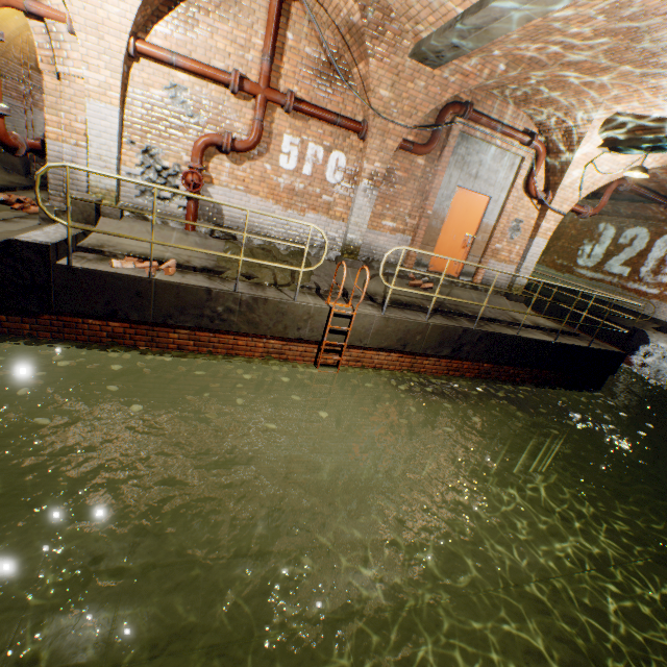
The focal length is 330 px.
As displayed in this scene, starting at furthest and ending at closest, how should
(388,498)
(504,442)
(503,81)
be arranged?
(504,442)
(388,498)
(503,81)

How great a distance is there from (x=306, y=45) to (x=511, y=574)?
1201 centimetres

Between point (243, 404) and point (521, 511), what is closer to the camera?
point (243, 404)

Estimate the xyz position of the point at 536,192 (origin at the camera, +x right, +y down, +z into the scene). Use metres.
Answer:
(5.22, -3.64, 8.59)

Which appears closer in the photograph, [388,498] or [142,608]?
[142,608]

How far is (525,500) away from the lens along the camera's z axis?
31.7 ft

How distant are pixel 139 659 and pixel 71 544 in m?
2.17

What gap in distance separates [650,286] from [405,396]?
14.4m

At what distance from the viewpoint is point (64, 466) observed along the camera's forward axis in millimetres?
5906

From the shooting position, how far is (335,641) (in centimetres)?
582

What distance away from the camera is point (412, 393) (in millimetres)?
7516

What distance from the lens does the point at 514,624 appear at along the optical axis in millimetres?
6926

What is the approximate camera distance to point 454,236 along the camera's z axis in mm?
8617

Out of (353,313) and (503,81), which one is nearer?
(353,313)

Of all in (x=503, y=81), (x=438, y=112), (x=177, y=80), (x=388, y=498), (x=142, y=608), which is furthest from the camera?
(x=388, y=498)

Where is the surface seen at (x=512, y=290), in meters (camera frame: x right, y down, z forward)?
(5.23, -1.26, 9.75)

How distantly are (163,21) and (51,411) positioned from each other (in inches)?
263

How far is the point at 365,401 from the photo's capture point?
23.7 feet

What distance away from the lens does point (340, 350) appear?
6508mm

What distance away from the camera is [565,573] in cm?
821

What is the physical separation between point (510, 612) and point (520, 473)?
3.90m

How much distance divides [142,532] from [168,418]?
7.23ft

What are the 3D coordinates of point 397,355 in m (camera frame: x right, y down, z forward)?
(1.34, 0.47, 6.95)
